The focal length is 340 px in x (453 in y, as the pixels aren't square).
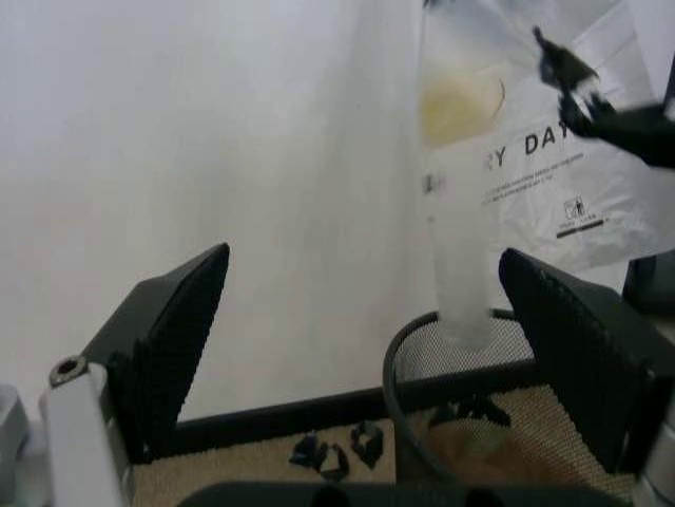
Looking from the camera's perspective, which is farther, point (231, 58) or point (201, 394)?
point (201, 394)

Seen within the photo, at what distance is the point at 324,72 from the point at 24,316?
51.8cm

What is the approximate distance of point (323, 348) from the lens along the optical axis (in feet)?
1.968

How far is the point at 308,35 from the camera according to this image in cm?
47.7

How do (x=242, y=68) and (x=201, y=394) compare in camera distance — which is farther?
(x=201, y=394)

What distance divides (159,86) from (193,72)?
4.7cm

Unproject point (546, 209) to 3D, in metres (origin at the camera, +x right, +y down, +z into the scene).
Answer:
(0.216, -0.036, 0.350)

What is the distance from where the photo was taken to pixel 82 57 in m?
0.436

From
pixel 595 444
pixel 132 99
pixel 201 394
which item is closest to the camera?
pixel 595 444

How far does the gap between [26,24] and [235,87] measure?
25.1cm

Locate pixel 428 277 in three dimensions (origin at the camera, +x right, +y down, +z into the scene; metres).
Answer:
(0.162, 0.028, 0.604)

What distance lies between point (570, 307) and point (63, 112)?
0.575 meters

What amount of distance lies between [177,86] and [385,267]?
37.4 centimetres

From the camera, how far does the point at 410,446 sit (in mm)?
264

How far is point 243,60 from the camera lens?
0.470 metres

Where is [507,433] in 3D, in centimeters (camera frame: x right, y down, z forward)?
(21.0, 16.3, 41.9)

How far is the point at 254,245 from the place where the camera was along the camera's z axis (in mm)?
535

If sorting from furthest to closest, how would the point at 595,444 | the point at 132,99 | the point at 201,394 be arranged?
the point at 201,394, the point at 132,99, the point at 595,444

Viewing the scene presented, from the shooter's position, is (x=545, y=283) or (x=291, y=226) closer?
(x=545, y=283)

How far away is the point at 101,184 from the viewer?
47.7 cm

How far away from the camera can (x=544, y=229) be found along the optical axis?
0.350 metres

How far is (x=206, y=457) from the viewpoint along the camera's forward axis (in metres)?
0.591

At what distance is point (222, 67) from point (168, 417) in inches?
17.99
